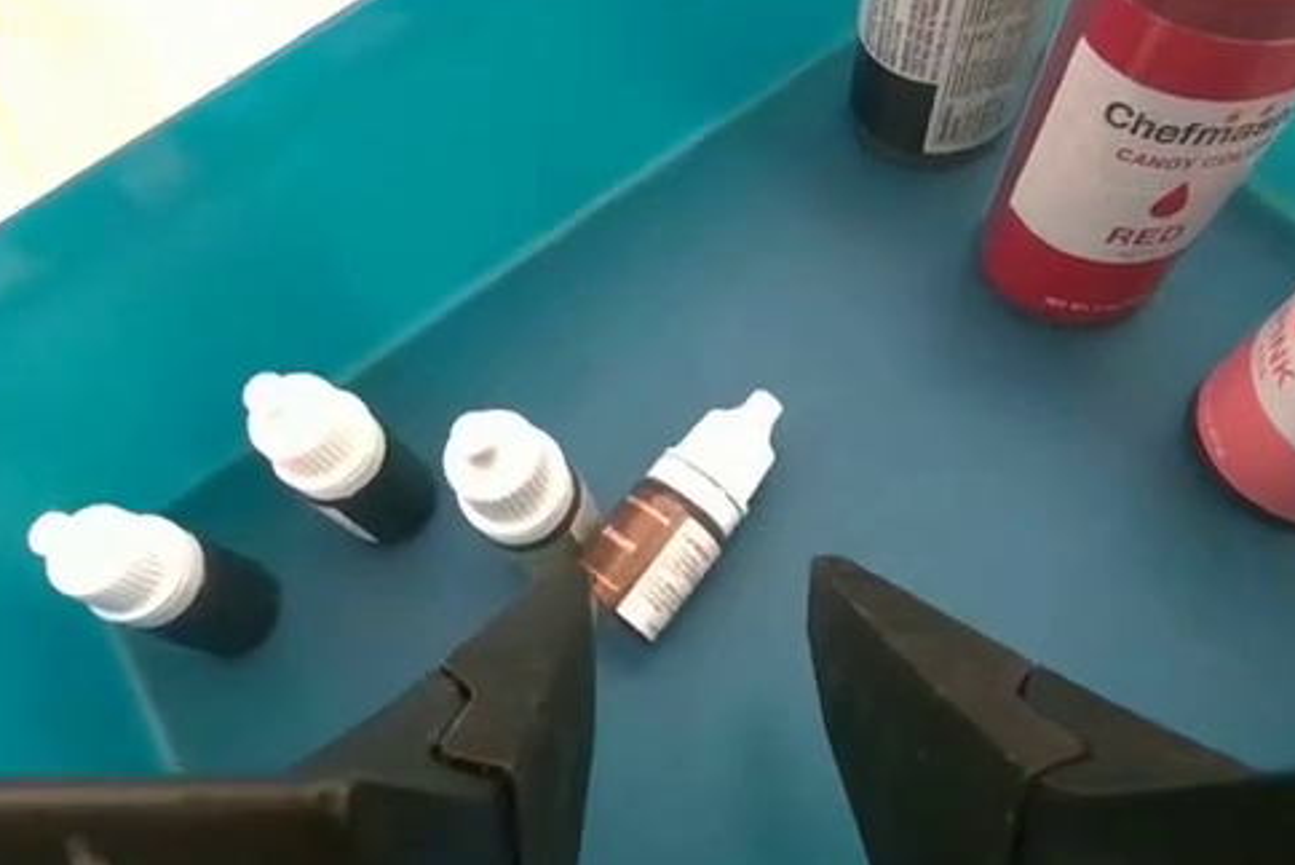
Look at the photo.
A gripper sweeps horizontally across the image from the left edge to the right edge. Which does it pass first, the small white-capped dropper bottle seen at column 525, row 502 or the white cap seen at column 317, row 435?
the white cap
If you cropped inward from the left edge of this photo, which would be cut off first, the small white-capped dropper bottle seen at column 525, row 502 or the white cap seen at column 317, row 435?
the white cap
